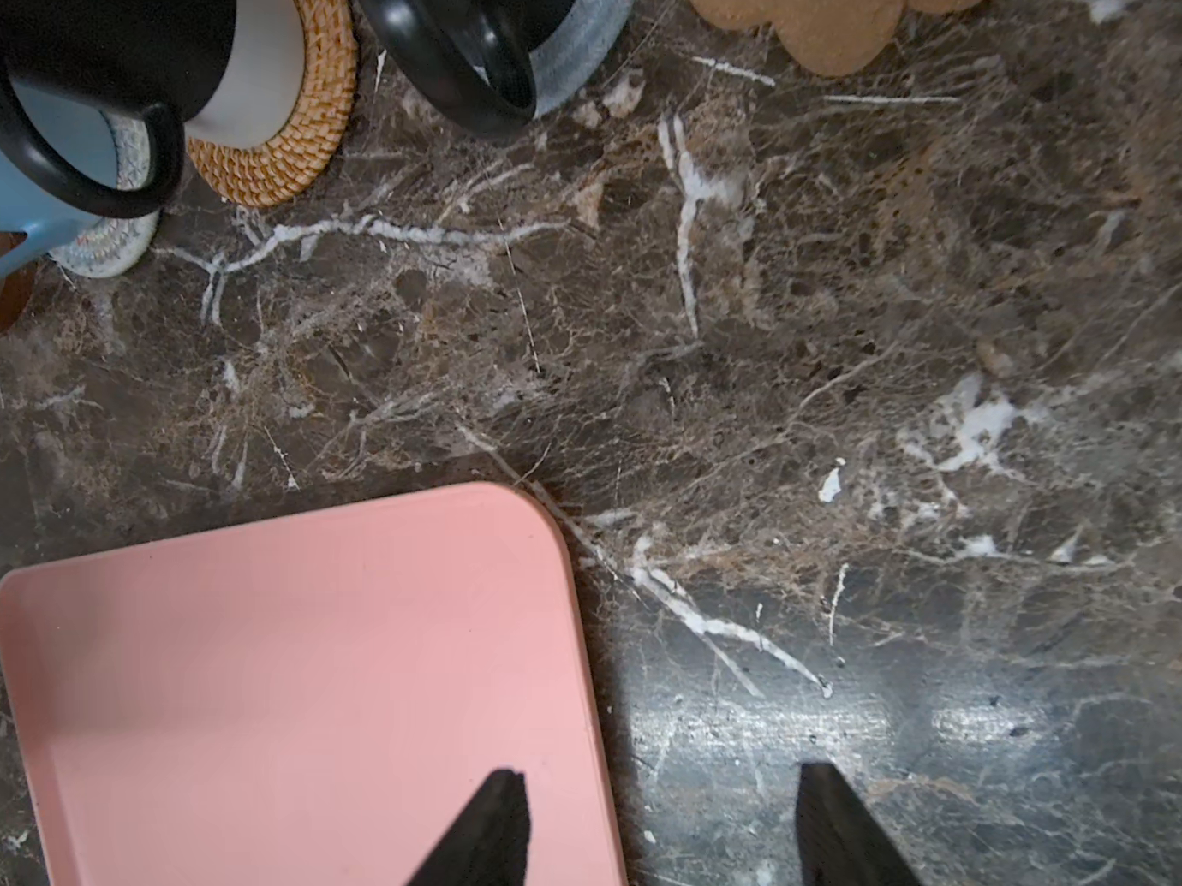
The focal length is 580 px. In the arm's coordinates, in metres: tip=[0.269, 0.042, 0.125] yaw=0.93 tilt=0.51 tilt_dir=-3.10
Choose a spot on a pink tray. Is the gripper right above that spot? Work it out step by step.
Pink tray: at (278, 686)
Spot straight below the gripper: (767, 596)
Error right in the picture ≈ -0.237 m
Error up in the picture ≈ -0.063 m
Picture right, in the arm's axes = (cos(yaw), sin(yaw)) = (cos(0.93), sin(0.93)) = (0.598, 0.802)
Picture up, in the arm's axes = (-sin(yaw), cos(yaw)) = (-0.802, 0.598)
Move = error right · picture right + error up · picture up = -0.237 · (0.598, 0.802) + (-0.063) · (-0.802, 0.598) = (-0.091, -0.228) m
New position = tip + move = (0.269, 0.042) + (-0.091, -0.228) = (0.178, -0.186) m
Length of the move = √((-0.091)² + (-0.228)²) = 0.245 m
Lined up (within 0.02 m)? 0.245 ≥ 0.02, so no
